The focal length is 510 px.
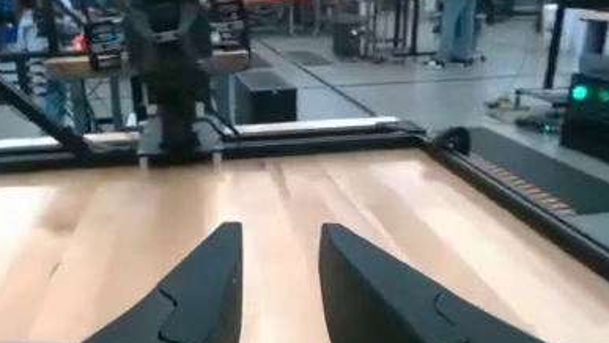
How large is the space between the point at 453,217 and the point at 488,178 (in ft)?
0.333

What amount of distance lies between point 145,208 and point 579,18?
3.940 metres

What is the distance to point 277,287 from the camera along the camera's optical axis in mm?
443

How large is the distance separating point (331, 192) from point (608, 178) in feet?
9.576

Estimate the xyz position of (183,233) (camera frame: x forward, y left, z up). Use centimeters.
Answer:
(53.4, 12.9, -6.6)

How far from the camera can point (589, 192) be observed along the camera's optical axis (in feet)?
9.410

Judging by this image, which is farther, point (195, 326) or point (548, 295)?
point (548, 295)

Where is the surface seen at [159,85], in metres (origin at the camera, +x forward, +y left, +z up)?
(0.688, 0.200, 0.119)

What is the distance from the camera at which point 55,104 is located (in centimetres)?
194.6

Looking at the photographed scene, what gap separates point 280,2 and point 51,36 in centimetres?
357.8

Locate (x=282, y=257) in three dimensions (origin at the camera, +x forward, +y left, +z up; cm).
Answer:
(49.3, 2.2, -8.2)

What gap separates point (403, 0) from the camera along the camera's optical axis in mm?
5561

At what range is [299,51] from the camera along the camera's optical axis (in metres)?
5.677

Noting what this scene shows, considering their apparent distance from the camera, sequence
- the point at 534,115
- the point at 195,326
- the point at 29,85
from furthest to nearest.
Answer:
the point at 534,115 > the point at 29,85 > the point at 195,326

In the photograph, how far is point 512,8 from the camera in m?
5.634

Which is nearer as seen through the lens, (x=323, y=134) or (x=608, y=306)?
(x=608, y=306)

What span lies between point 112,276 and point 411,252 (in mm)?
282

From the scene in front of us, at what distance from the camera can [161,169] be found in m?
0.720

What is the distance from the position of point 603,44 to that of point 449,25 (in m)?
1.925

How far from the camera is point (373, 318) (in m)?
0.078

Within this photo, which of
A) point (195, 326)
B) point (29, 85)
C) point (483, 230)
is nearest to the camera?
point (195, 326)

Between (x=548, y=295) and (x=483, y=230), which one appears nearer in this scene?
(x=548, y=295)

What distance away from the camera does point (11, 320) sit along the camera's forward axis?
0.384m
